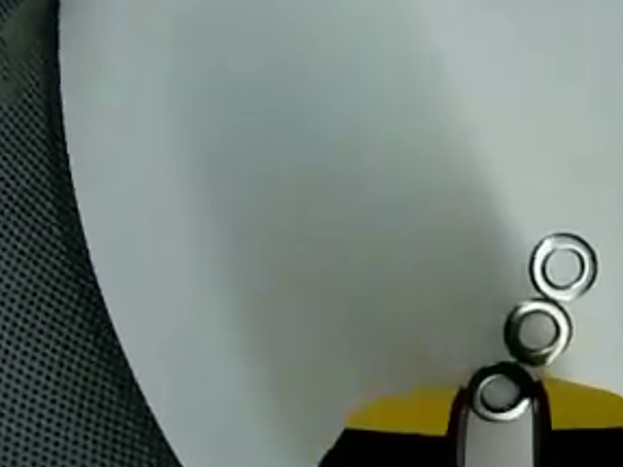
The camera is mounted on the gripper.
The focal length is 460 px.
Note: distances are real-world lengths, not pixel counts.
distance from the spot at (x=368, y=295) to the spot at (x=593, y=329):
6.5 cm
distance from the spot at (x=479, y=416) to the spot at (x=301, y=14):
13.3 cm
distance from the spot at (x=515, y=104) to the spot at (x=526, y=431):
9.7 cm
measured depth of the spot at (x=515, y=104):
11.4 cm
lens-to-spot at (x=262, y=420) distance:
13.9 cm
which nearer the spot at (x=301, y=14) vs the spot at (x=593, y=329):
The spot at (x=593, y=329)
